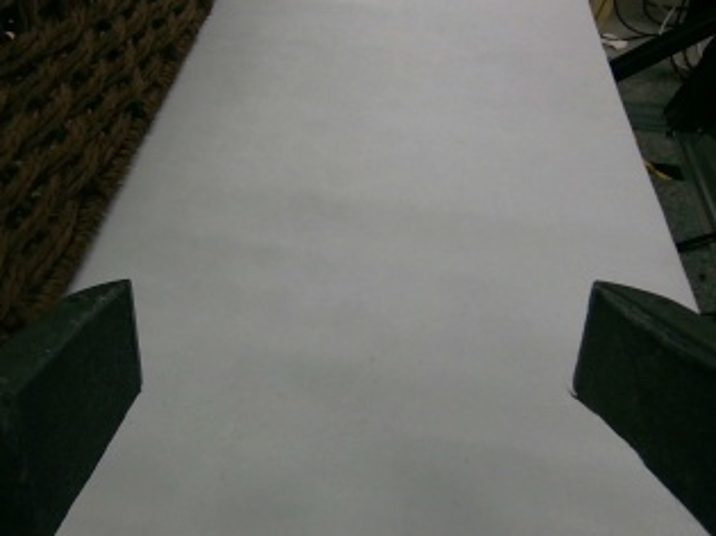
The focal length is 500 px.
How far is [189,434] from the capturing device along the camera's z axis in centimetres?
14.0

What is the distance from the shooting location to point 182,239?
181 mm

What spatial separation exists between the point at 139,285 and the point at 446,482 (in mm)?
118

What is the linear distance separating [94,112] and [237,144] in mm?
62

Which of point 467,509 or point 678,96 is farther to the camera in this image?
point 678,96

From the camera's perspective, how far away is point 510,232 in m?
0.197

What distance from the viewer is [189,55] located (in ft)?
0.820

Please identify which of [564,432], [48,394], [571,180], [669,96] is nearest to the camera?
[48,394]

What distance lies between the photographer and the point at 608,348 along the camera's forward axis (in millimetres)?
91

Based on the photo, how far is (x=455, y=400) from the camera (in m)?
0.155

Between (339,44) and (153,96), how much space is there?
10.7cm

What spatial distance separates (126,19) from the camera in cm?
18.0

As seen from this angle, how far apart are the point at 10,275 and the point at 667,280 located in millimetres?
218

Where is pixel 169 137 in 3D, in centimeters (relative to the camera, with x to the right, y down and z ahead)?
(-8.4, -5.8, 21.2)

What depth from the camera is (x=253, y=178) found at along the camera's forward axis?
20.2 centimetres

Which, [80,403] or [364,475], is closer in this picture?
[80,403]

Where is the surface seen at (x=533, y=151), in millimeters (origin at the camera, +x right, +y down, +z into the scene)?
(77, -52, 226)

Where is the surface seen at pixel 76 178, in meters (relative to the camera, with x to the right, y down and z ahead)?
(-0.095, -0.030, 0.159)

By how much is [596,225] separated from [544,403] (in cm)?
8.2

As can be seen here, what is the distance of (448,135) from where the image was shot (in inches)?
8.98

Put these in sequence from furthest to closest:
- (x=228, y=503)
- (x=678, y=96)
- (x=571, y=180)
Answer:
(x=678, y=96)
(x=571, y=180)
(x=228, y=503)

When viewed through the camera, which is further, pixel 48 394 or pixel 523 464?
pixel 523 464

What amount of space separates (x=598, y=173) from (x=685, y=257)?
40.40 inches
